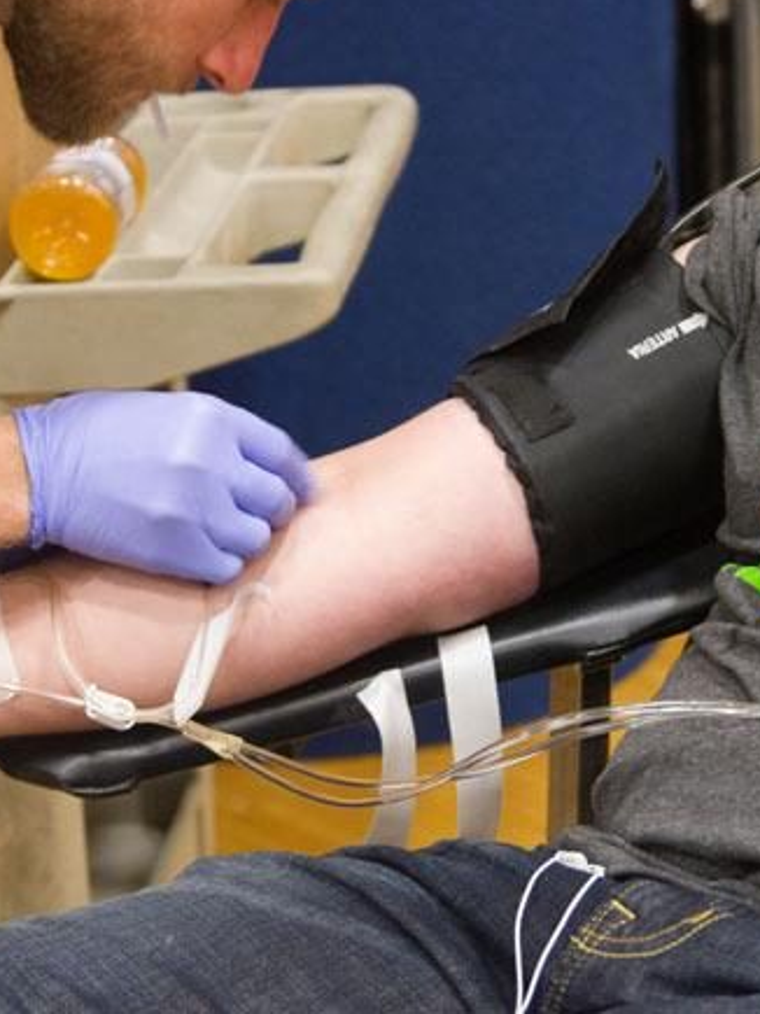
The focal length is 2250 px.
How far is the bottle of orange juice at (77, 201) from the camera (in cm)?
181.3
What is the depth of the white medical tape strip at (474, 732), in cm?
133.0
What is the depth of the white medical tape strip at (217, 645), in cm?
132.0
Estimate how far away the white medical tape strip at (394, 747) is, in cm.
131.7
